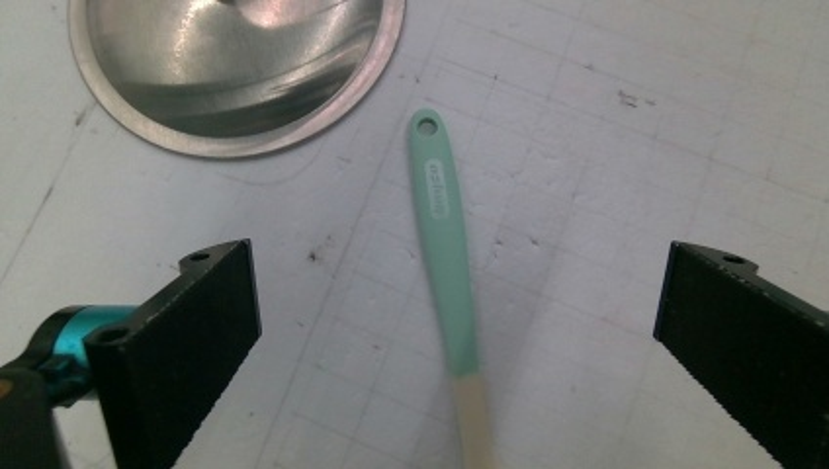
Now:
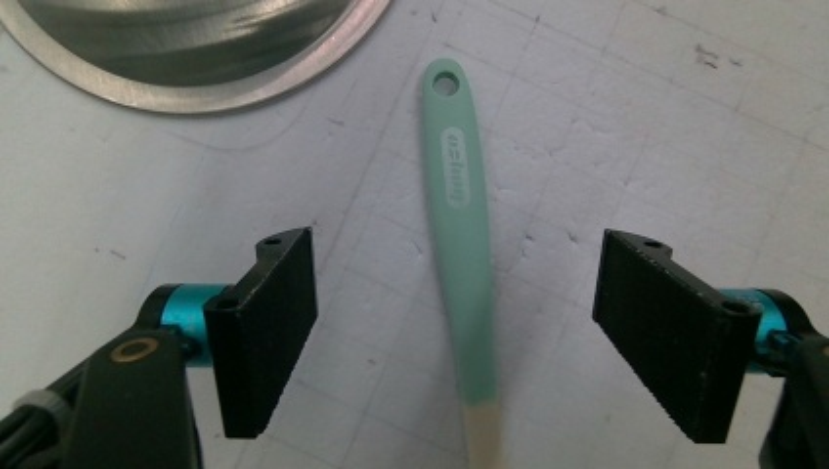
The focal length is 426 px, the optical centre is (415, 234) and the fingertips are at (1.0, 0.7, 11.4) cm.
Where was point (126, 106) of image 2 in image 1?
[184, 154]
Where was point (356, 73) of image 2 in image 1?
[359, 122]
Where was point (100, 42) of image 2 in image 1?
[168, 107]
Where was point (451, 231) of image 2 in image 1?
[435, 239]
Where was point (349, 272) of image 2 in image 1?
[356, 275]
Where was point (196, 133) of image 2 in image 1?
[237, 172]
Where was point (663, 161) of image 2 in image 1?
[601, 178]
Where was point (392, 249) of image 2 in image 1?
[390, 255]
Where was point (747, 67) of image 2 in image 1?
[660, 105]
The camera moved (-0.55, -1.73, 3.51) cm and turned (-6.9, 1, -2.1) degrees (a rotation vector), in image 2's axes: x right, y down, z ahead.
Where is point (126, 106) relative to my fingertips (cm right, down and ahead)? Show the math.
In image 1: (184, 154)
Lens distortion: small
Corrected for the turn = (184, 154) rotated by (6.9, -1, 2.1) degrees = (171, 89)
Disparity in x = 171 − 126 = 45 px
Pixels from centre = 171 − 415 = -244 px
Depth = (focal length × move right − pixels from centre × move ahead) ÷ disparity = (426 × (-0.55) − (-244) × 3.51) ÷ 45 = (-234.3 − (-856.44)) ÷ 45 = 622.14 ÷ 45 = 13.8 cm
Right of the camera = (x − centre x) × depth ÷ focal length = (126 − 415) × 13.8 ÷ 426 = -9.4 cm
Down from the camera = (y − centre y) × depth ÷ focal length = (106 − 234) × 13.8 ÷ 426 = -4.1 cm
Offset = (right, down, depth) − fingertips = (-9.4, -4.1, 13.8) − (1.0, 0.7, 11.4) = (-10.4, -4.8, 2.4) cm
Between the fingers? no
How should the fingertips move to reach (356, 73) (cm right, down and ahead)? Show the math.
In image 1: (359, 122)
Lens distortion: small, but there's too little parallax to triangulate reliably
Estimated depth ≈ 13.6 cm
Right of the camera = (x − centre x) × depth ÷ focal length = (356 − 415) × 13.6 ÷ 426 = -1.9 cm
Down from the camera = (y − centre y) × depth ÷ focal length = (73 − 234) × 13.6 ÷ 426 = -5.1 cm
Offset = (right, down, depth) − fingertips = (-1.9, -5.1, 13.6) − (1.0, 0.7, 11.4) = (-2.9, -5.8, 2.2) cm
Between the fingers? no
